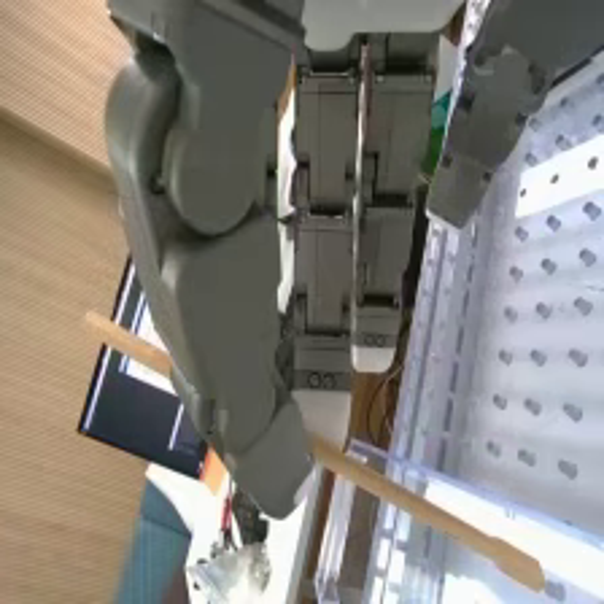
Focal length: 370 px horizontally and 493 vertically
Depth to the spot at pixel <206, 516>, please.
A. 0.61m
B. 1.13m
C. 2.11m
B
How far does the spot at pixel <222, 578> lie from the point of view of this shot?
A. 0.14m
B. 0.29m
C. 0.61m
C
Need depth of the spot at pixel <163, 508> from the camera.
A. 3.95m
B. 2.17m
B
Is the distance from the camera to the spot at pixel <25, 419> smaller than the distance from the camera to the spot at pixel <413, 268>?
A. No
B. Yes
A
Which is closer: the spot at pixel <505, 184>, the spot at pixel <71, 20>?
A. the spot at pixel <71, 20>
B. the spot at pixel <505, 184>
B
